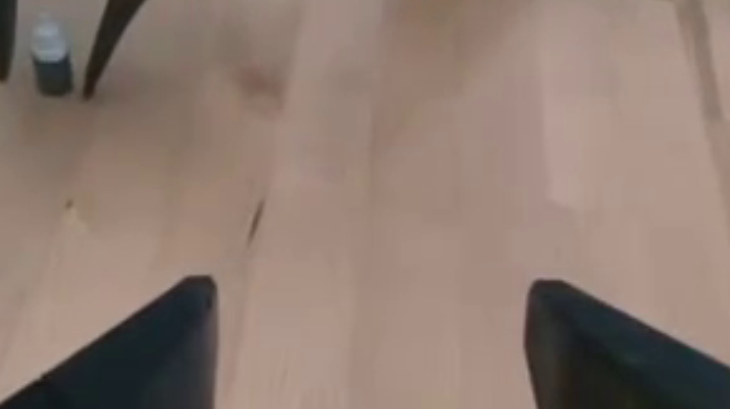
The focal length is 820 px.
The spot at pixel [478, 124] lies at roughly four hundred fifty-three millimetres from the camera.
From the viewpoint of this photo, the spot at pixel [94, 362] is seventy-eight millimetres away.
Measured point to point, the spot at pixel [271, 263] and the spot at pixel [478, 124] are one hundred forty-seven millimetres apart.
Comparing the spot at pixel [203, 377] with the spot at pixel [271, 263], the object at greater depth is the spot at pixel [271, 263].
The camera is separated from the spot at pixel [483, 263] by three hundred ninety-seven millimetres.
